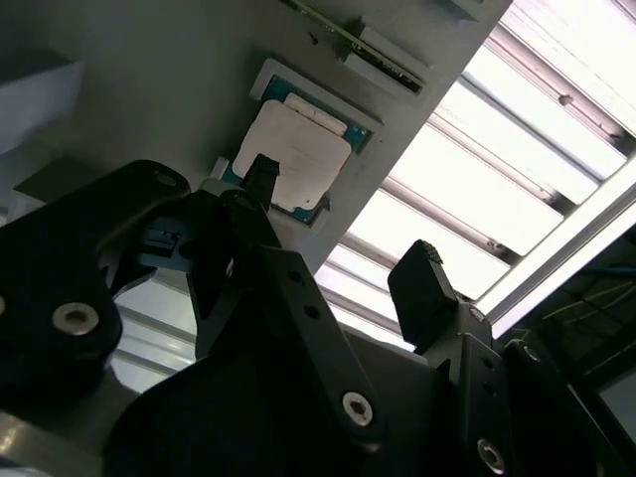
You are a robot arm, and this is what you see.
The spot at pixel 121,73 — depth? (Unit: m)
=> 0.167
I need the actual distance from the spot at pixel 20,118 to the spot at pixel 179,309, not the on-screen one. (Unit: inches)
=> 5.5
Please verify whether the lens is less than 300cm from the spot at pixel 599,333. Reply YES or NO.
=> YES.
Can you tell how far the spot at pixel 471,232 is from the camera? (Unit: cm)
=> 22.1
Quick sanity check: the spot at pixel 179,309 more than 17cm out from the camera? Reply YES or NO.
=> YES.
